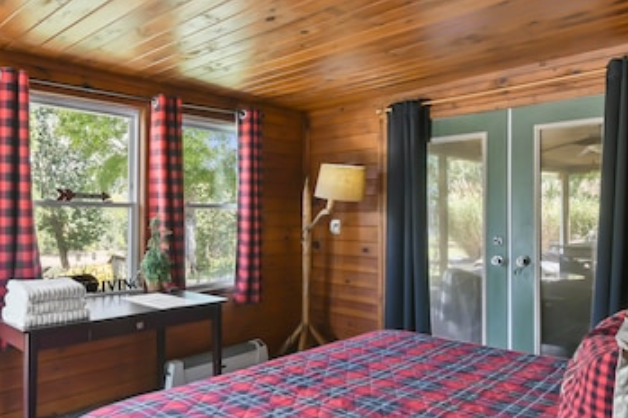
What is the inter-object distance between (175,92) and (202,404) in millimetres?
2640

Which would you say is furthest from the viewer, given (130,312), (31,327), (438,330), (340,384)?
(438,330)

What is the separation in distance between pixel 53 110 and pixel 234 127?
1.47 meters

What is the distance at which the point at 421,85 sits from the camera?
396 centimetres

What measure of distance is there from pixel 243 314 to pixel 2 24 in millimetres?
2650

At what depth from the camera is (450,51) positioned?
3191mm

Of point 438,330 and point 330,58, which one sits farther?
point 438,330

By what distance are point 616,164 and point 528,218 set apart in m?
0.60

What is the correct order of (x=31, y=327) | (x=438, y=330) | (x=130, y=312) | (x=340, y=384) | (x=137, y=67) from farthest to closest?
(x=438, y=330), (x=137, y=67), (x=130, y=312), (x=31, y=327), (x=340, y=384)

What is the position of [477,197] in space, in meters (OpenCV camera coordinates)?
(1.10, -0.08, 3.80)

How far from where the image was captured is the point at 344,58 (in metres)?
3.26

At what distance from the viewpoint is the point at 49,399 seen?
9.75ft

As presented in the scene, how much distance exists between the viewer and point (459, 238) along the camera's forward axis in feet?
12.7

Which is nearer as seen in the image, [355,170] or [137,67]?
[137,67]

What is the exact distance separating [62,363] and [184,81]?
205 centimetres

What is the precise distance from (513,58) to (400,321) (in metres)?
1.95

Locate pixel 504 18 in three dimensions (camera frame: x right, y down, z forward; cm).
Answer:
(90, -92, 271)

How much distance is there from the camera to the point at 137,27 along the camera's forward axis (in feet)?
8.42

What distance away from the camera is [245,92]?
13.3 feet

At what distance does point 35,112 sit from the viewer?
3.01 meters

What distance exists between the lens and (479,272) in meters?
3.80

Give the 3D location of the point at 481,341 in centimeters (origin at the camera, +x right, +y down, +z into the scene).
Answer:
(112, 91, 377)

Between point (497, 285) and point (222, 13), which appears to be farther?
point (497, 285)
